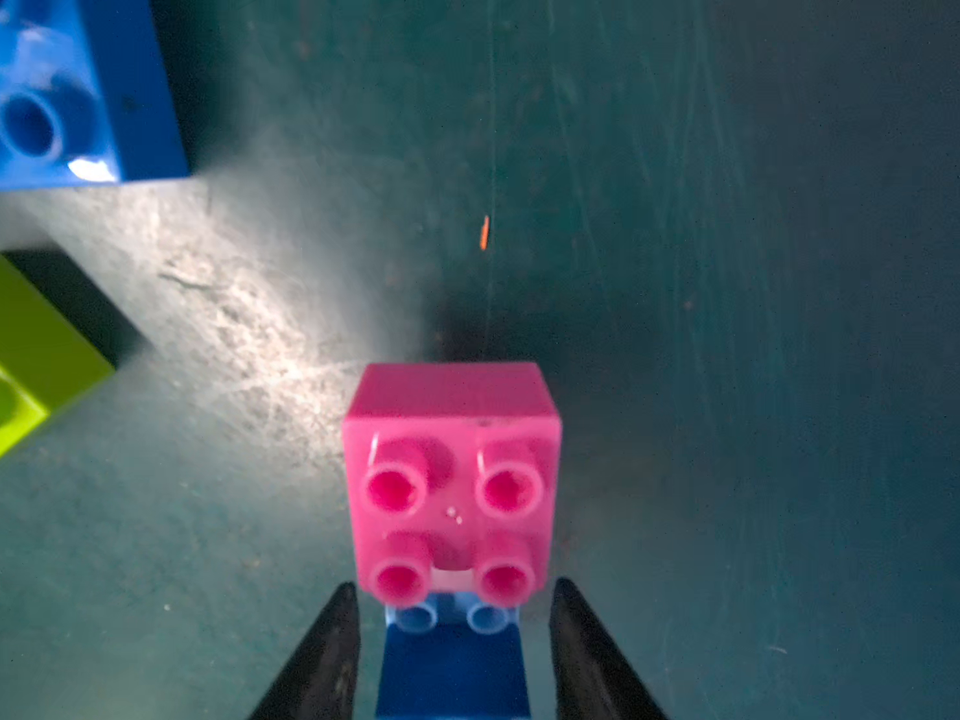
Prompt: As viewed from the wrist camera, by how much is the blue brick at (28, 98) above or below the gripper's line (centimeters)? A rough figure will do. Leave out the unit. Positive means up.
Response: +9

Prompt: Relative to the gripper, how far over to the left or right is the blue brick at (28, 98) (centimeters)? A rough figure will do. Leave out the unit. Count right as positive.
Response: -6

Prompt: tool tip to the pink lego brick at (452, 433), distance please
[centimeters] A rough figure will do. Leave out the unit.
Response: 5

